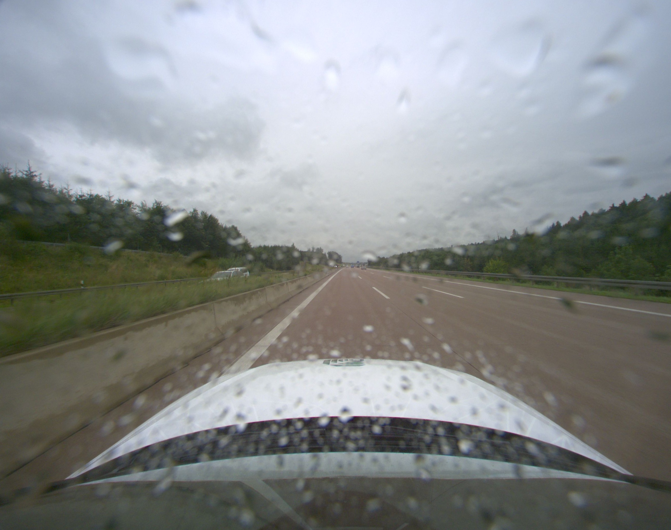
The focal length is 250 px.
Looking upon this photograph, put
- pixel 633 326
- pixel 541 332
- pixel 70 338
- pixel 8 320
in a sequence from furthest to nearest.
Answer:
pixel 633 326 > pixel 541 332 > pixel 8 320 > pixel 70 338

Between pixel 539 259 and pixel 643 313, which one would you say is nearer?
pixel 643 313

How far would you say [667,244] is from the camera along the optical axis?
77296mm

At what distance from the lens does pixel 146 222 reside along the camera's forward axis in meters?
53.0

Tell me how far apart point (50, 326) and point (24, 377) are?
0.50 m

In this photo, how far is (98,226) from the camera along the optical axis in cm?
4132

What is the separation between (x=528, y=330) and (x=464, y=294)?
7274mm

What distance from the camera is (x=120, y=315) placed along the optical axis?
3.28 m

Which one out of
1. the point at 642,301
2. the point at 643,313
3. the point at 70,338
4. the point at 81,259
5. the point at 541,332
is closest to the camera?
the point at 70,338

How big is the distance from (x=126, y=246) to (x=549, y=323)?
61.5 m

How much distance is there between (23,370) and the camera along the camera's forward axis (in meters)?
2.13

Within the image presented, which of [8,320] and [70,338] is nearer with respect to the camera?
[70,338]

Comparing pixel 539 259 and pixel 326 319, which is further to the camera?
pixel 539 259

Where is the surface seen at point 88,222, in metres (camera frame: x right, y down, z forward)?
(-39.90, -6.34, 39.79)

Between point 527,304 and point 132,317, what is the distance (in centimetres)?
1169

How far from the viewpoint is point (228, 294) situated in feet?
20.8

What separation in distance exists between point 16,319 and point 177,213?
6993 centimetres

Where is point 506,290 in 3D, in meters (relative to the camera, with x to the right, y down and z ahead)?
(9.64, 1.53, 14.55)

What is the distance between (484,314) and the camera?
7.67m

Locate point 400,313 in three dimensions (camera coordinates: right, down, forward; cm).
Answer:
(190, 154, 789)

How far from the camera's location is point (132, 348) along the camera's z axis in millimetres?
3205

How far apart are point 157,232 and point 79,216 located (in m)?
14.0

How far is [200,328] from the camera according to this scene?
4716 mm
